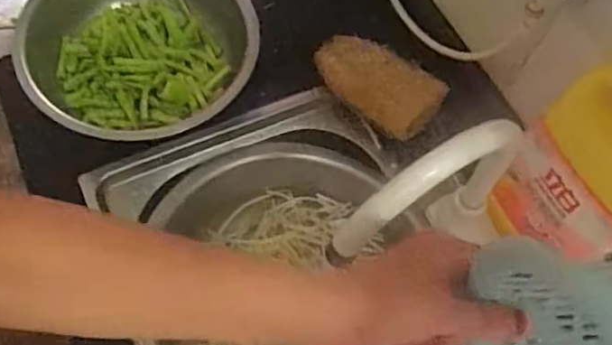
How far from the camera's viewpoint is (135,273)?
1.176 feet

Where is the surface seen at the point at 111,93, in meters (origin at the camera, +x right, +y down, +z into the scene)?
(-0.224, -0.091, 0.707)

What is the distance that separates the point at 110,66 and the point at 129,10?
0.103 meters

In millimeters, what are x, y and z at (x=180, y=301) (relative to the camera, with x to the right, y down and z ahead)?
(-73, 75, 362)

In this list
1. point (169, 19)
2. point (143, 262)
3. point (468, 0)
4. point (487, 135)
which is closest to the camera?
point (143, 262)

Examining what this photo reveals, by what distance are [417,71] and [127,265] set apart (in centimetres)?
45.6

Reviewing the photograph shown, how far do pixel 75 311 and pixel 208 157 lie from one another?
38.2 cm

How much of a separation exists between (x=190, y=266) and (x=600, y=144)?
405mm

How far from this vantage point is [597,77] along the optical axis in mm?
580

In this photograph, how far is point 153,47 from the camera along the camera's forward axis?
2.418 feet

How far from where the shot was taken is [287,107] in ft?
2.502

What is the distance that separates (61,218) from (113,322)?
0.071m

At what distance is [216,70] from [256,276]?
444mm

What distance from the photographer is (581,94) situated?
0.586 meters

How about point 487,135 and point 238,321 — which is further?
point 487,135

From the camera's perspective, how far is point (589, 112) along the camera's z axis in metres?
0.584

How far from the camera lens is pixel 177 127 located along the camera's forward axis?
66.5 cm

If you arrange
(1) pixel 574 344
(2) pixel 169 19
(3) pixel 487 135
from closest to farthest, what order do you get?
1. (1) pixel 574 344
2. (3) pixel 487 135
3. (2) pixel 169 19

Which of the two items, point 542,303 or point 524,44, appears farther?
point 524,44

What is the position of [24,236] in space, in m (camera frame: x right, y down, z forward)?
(-0.160, 0.036, 0.346)

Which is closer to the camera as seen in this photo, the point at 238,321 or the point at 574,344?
the point at 238,321

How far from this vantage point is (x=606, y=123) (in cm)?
57.9

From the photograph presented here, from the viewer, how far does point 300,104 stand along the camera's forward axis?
76.6 centimetres
